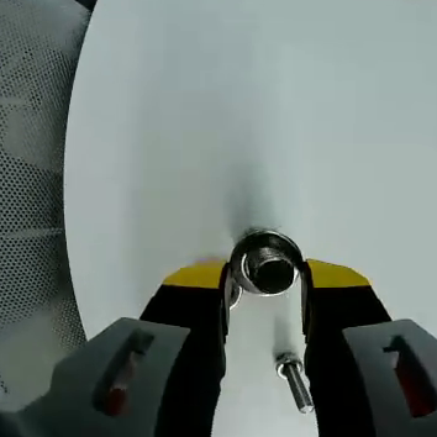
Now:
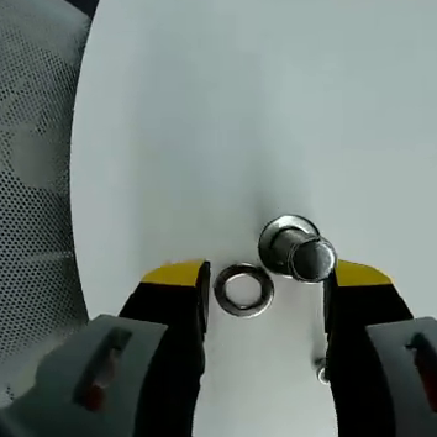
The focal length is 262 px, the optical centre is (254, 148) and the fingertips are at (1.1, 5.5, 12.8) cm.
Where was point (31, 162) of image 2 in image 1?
[24, 137]
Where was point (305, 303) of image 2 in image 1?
[271, 301]
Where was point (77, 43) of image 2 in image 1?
[75, 36]
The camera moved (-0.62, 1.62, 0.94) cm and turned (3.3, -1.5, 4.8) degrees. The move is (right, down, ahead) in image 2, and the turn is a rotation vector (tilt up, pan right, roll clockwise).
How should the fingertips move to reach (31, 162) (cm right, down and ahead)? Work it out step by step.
Match in image 1: (24, 137)
Lens distortion: too large to triangulate
Estimated depth ≈ 14.2 cm
Right of the camera ≈ -16.7 cm
Down from the camera ≈ 1.0 cm
From the fingertips = (right, down, depth) - fingertips = (-16.7, 1.0, 14.2) - (1.1, 5.5, 12.8) = (-17.8, -4.5, 1.4) cm
Is that point where the fingertips would close? no
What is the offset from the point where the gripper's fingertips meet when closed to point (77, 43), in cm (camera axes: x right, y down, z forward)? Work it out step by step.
Match in image 1: (75, 36)
Lens distortion: noticeable, but triangulation still works here
Without the rotation = (75, 36) rotated by (-3.3, 1.5, -4.8) degrees = (81, 70)
Disparity in y = 70 - 43 = 27 px
Pixels from centre = 70 - 148 = -78 px
Depth = (focal length × move down - pixels from centre × move ahead) / disparity = (262 × 1.62 - (-78) × 0.94) / 27 = (424.44 - (-73.32)) / 27 = 497.76 / 27 = 18.4 cm
Right of the camera ≈ -16.2 cm
Down from the camera ≈ -9.6 cm
From the fingertips = (right, down, depth) - fingertips = (-16.2, -9.6, 18.4) - (1.1, 5.5, 12.8) = (-17.3, -15.1, 5.6) cm
Is that point where the fingertips would close? no
